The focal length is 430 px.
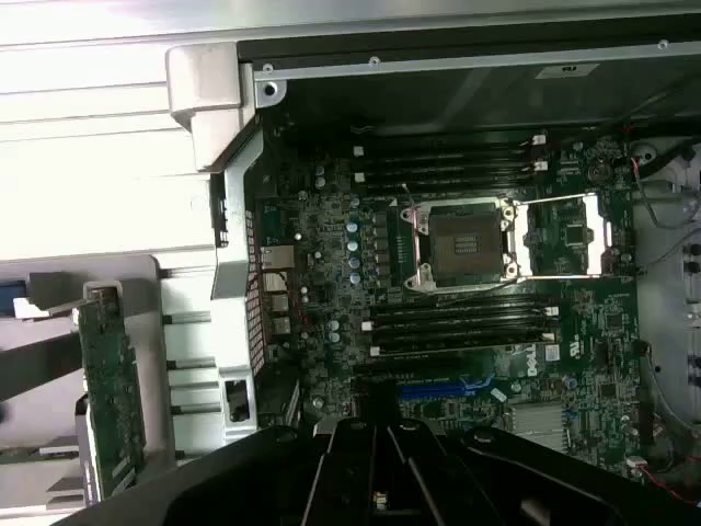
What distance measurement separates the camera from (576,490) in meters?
0.080

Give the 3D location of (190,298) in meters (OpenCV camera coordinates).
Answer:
(-0.136, 0.026, 0.368)

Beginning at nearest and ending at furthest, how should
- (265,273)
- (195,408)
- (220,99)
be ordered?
(220,99)
(265,273)
(195,408)

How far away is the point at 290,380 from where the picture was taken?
315 mm

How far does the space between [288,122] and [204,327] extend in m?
0.188

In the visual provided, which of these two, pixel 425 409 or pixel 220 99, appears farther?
pixel 425 409

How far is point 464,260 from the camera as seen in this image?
0.351 meters

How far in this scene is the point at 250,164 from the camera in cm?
21.6

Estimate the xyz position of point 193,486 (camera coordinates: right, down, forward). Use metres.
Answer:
(-0.029, 0.041, 0.080)

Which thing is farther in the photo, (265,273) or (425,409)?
(425,409)

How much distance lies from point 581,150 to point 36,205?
0.461 m

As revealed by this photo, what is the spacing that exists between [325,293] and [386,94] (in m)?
0.159

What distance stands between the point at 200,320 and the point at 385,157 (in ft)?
0.677

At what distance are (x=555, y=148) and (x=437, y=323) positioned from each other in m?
0.172

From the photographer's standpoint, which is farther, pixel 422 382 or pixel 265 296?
pixel 422 382

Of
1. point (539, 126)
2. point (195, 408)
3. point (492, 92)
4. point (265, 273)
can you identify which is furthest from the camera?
point (195, 408)

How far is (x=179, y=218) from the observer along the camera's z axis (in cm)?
36.5

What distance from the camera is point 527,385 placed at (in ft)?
1.170

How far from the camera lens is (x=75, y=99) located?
36.3 cm

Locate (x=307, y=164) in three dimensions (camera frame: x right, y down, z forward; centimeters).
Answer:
(-3.4, -8.3, 34.8)

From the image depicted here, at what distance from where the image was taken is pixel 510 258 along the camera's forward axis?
34.9 cm

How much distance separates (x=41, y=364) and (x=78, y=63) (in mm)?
250

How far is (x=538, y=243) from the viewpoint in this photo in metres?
0.353
